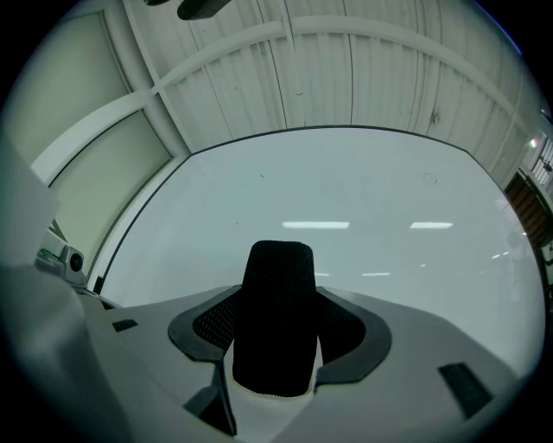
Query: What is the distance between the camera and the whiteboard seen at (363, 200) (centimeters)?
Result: Roughly 18.7 cm.
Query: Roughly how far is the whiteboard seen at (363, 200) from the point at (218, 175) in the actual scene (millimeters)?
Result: I'd say 335 mm.
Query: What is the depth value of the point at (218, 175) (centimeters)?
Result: 31.9 cm from the camera.
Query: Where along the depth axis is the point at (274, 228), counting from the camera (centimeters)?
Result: About 18.9 cm.
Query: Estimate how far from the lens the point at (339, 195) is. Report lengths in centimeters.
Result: Looks like 20.2 cm.
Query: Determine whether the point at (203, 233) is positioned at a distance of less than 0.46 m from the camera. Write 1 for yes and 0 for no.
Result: 1
